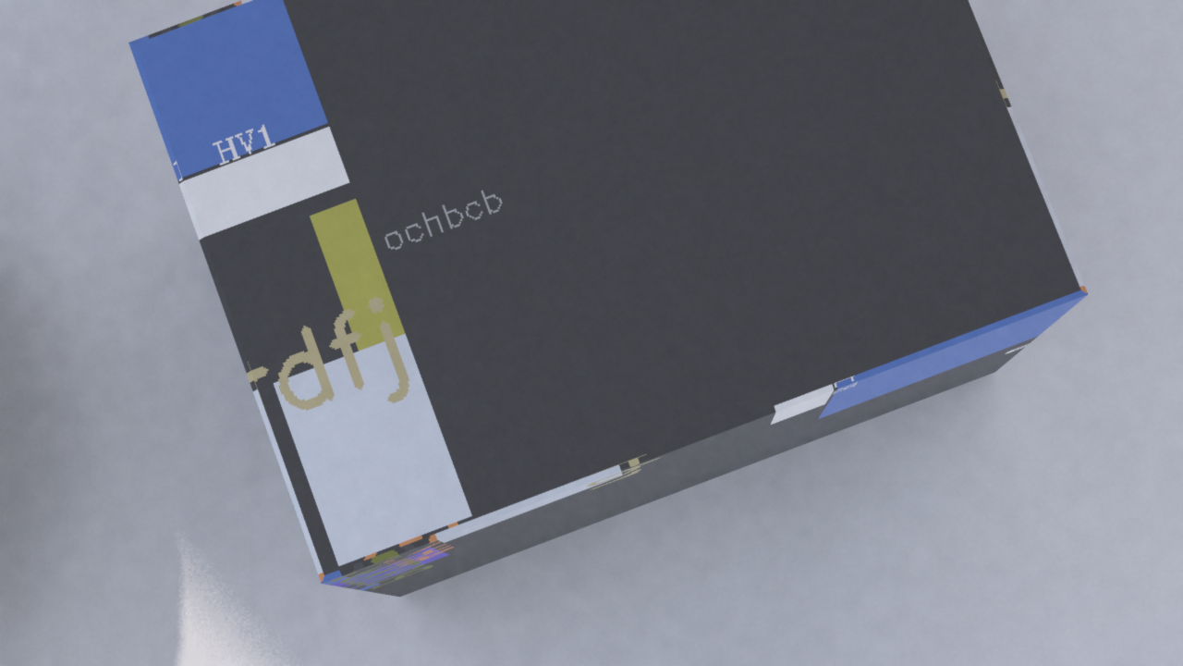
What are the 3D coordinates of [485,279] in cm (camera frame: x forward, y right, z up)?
(31.7, -1.4, 0.7)

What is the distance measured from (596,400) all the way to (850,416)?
0.251ft

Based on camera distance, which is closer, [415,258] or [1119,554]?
[415,258]

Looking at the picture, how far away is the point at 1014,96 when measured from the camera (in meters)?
0.413

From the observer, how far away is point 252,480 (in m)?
0.409

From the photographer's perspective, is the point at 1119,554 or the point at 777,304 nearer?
the point at 777,304

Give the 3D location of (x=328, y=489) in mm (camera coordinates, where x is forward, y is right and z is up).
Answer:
(315, -34, -21)

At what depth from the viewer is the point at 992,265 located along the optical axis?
0.315 m

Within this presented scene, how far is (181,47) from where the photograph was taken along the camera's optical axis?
0.323 metres

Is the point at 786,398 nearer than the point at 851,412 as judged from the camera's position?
Yes

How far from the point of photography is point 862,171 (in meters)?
0.318

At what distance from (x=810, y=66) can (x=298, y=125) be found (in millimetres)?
69

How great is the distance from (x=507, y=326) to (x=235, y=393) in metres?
0.107

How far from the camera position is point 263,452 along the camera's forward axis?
0.409m

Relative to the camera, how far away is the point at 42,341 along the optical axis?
1.355ft

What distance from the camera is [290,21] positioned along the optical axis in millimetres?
323

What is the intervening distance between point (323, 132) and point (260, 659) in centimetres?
11.9

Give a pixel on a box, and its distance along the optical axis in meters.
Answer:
(591, 246), 0.318 meters
